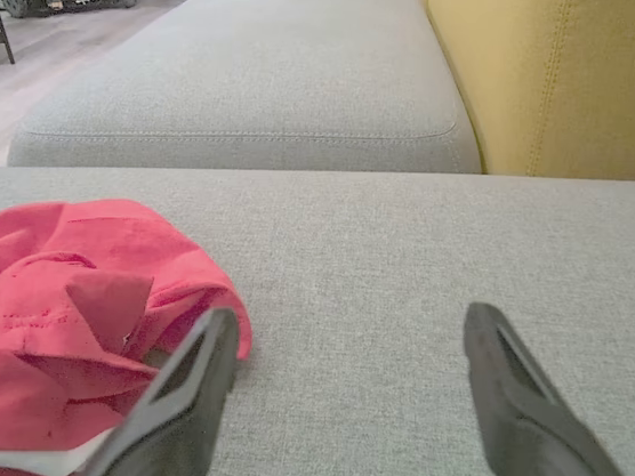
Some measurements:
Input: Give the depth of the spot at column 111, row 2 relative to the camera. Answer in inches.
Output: 125.1
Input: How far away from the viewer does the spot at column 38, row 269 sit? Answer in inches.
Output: 8.3
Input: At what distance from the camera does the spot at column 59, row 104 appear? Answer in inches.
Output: 27.2
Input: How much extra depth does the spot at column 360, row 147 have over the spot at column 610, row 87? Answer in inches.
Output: 4.2
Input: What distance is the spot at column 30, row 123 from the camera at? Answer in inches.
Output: 26.6
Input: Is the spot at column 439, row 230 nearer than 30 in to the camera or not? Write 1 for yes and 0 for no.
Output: 1
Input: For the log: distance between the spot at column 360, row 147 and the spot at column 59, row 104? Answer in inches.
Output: 14.3
